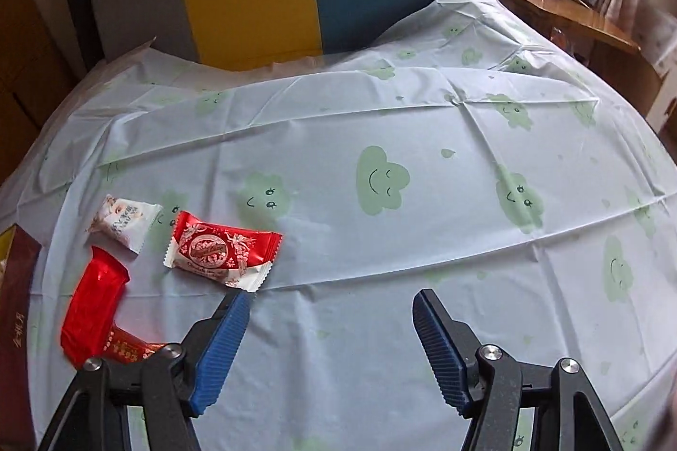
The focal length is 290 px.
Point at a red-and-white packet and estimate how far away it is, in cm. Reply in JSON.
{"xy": [221, 256], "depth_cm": 19.9}
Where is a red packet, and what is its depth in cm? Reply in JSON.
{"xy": [92, 316], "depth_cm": 17.4}
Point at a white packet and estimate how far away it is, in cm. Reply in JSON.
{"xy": [125, 220], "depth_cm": 22.6}
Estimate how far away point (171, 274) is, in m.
0.208
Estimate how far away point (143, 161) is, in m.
0.284
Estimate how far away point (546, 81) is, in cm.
30.2
